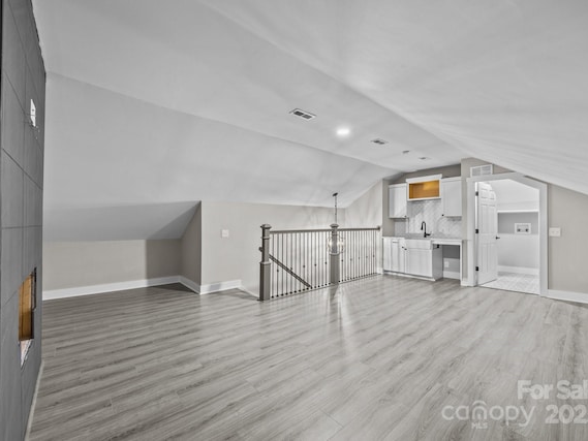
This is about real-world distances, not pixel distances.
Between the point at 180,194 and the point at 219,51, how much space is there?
307 cm

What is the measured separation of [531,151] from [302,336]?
9.79 ft

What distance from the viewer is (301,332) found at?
3.41 meters

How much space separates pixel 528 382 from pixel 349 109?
3235mm

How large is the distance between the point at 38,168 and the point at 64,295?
379cm

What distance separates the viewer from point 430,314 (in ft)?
13.2

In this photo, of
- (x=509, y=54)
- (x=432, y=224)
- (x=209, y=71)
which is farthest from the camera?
(x=432, y=224)

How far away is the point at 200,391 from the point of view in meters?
2.21

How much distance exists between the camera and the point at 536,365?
2.60 meters

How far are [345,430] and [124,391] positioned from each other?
177 cm

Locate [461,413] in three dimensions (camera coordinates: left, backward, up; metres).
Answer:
(-1.19, -1.94, -1.37)

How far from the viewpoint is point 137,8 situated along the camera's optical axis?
5.95ft

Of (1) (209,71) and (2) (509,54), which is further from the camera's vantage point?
(1) (209,71)

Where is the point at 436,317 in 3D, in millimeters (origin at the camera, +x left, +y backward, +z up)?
(-2028, -3886, -1382)

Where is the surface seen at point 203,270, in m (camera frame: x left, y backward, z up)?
(1.73, -5.20, -0.95)

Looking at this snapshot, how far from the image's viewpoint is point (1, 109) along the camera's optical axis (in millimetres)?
1059

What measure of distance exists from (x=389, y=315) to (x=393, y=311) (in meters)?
0.22

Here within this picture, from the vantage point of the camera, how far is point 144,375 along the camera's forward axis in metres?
2.45

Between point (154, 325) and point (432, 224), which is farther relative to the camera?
point (432, 224)

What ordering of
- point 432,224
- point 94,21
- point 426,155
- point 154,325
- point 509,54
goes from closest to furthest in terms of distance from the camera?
point 509,54 → point 94,21 → point 154,325 → point 426,155 → point 432,224

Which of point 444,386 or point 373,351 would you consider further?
point 373,351

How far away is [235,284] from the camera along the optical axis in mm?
5681

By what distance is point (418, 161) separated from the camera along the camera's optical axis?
6.14 meters
